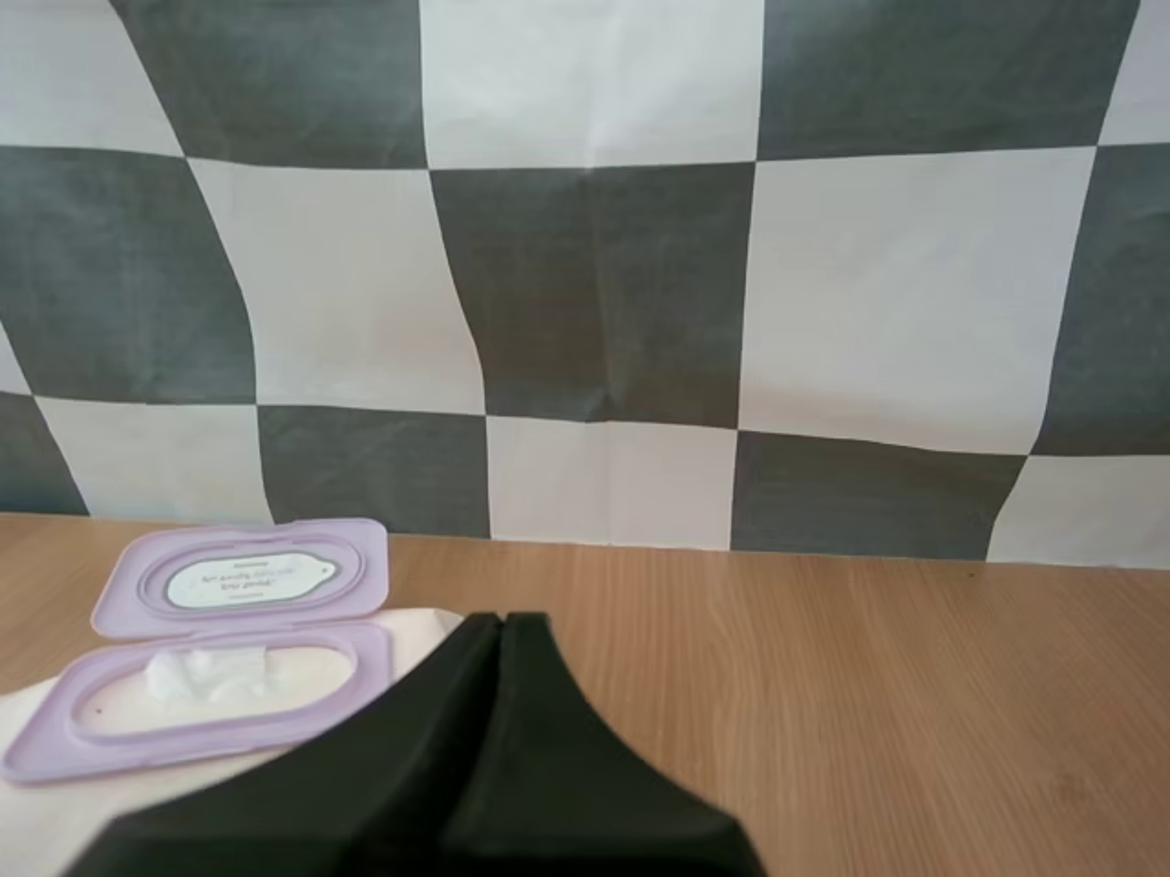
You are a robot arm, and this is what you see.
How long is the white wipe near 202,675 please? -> Measured end to end, the white wipe near 202,675 is approximately 0.038 m.
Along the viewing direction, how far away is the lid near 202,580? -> The picture puts the lid near 202,580 at a depth of 0.298 m.
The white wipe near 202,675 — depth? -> The z-distance from the camera to the white wipe near 202,675 is 0.241 m.
